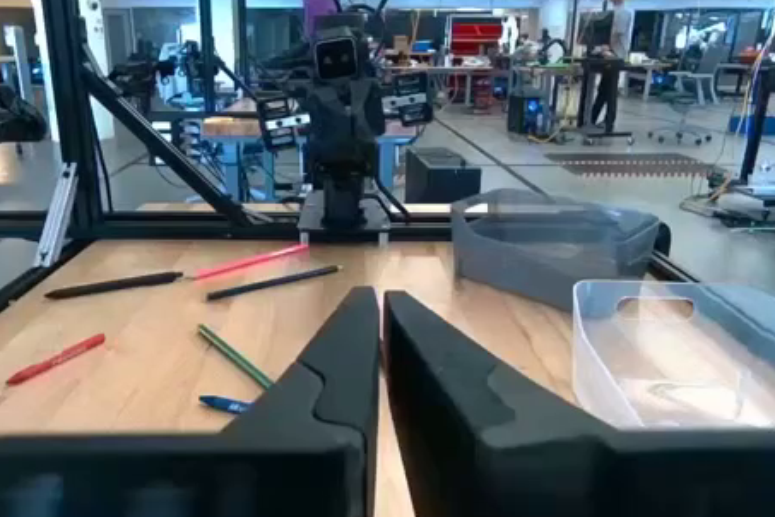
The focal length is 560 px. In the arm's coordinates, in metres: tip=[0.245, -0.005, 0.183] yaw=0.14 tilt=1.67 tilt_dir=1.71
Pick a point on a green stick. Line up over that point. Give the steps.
Green stick: at (209, 334)
Spot straight below the gripper: below the image
Error right in the image: about -0.125 m
Error up in the image: about 0.368 m
Image right, in the arm's axes = (cos(yaw), sin(yaw)) = (cos(0.14), sin(0.14)) = (0.990, 0.140)
Image up, in the arm's axes = (-sin(yaw), cos(yaw)) = (-0.140, 0.990)
Move = error right * image right + error up * image up = -0.125 * (0.990, 0.140) + 0.368 * (-0.140, 0.990) = (-0.175, 0.347) m
Target = tip + move = (0.245, -0.005) + (-0.175, 0.347) = (0.070, 0.342) m
Distance to move = sqrt((-0.175)^2 + 0.347^2) = 0.389 m
Lined up before moving (within 0.02 m)? 0.389 >= 0.02, so no
